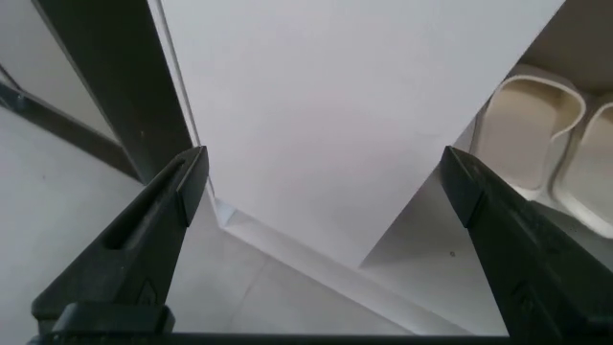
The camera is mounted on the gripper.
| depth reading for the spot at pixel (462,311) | 0.470 m. |
